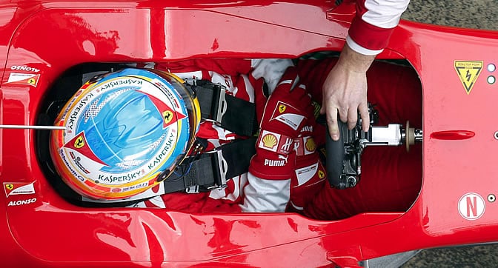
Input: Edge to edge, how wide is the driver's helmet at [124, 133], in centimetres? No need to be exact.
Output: 23 cm
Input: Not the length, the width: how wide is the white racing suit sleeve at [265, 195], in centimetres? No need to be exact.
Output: 10 cm
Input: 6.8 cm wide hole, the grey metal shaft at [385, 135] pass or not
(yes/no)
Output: yes
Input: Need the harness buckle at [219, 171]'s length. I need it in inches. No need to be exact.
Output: 3 in
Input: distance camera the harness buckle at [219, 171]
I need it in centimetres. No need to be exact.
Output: 182 cm
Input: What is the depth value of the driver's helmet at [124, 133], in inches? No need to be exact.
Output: 64 in
